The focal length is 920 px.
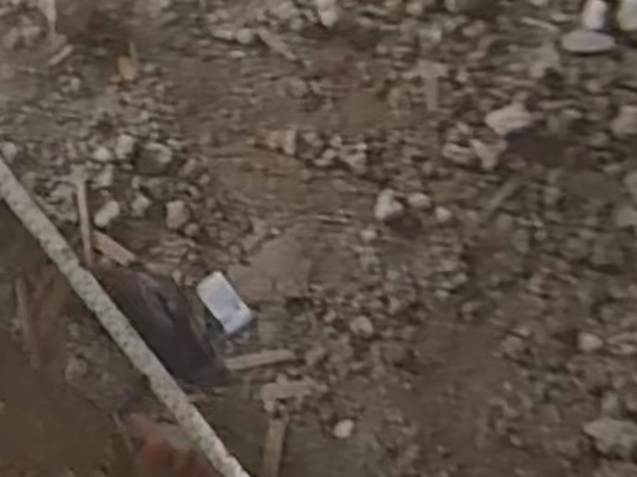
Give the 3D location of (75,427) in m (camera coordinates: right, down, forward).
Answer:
(-0.308, 0.241, 1.125)

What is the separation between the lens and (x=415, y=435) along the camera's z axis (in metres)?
1.242

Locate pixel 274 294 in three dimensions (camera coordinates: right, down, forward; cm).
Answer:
(-6.2, 7.3, 120.0)

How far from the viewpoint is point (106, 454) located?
113.2 cm

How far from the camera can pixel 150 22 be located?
46.91 inches

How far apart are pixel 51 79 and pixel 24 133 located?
0.258 ft

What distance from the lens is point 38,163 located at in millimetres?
1134

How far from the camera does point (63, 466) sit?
1.121 m

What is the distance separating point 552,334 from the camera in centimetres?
130.4

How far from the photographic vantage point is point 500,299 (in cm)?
128.1

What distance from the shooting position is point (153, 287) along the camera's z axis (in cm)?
114.4

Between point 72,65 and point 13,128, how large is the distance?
4.39 inches

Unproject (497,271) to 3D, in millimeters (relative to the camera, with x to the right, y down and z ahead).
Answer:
(217, 46, 1281)

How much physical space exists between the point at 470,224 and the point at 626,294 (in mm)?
230

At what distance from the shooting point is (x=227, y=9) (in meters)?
1.220
